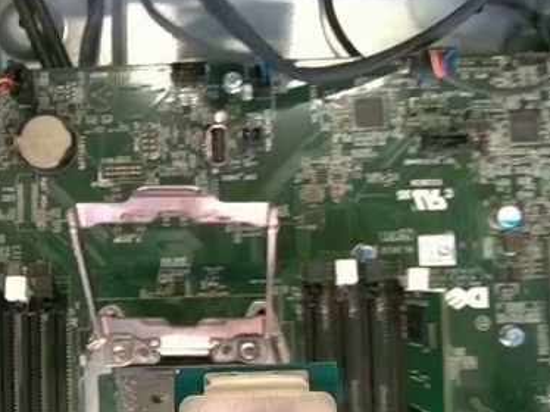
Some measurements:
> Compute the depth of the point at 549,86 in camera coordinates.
The depth of the point at 549,86 is 9.1 in.
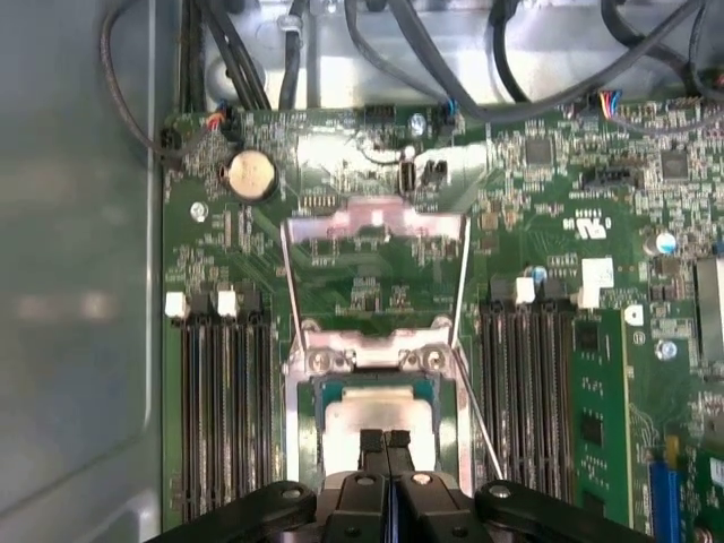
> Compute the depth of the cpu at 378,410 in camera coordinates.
The depth of the cpu at 378,410 is 7.0 in.
